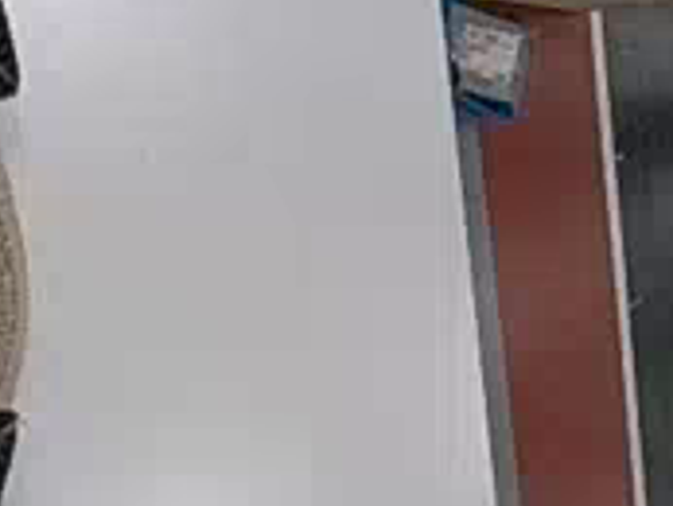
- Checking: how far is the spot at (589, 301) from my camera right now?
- 269.5 cm.
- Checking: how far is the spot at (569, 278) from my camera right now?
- 256.8 cm.
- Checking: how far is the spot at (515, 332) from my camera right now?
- 226.2 cm.
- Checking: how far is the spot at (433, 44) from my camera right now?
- 38.5 cm.
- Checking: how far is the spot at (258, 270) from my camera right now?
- 29.7 cm.
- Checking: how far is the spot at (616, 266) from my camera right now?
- 290.0 cm.
